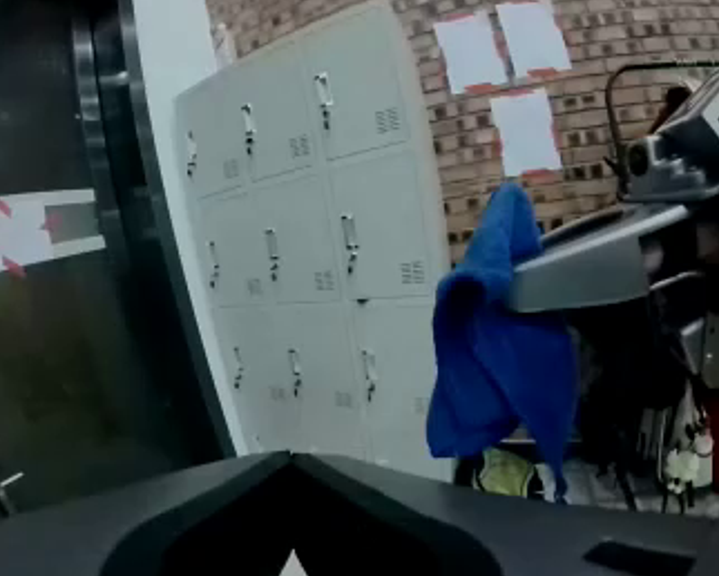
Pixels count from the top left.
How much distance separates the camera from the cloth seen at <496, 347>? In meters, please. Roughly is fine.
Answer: 0.18
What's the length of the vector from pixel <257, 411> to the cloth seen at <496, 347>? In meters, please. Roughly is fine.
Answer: 1.38
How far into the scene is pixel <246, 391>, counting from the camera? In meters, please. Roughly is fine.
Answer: 1.36
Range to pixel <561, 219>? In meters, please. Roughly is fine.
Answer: 1.22
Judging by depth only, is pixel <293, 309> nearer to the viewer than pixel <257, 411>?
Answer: yes
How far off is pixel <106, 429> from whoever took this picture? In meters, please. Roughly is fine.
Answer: 1.01
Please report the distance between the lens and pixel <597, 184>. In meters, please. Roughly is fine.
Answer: 1.15
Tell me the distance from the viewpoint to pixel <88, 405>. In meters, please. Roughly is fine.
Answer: 0.96
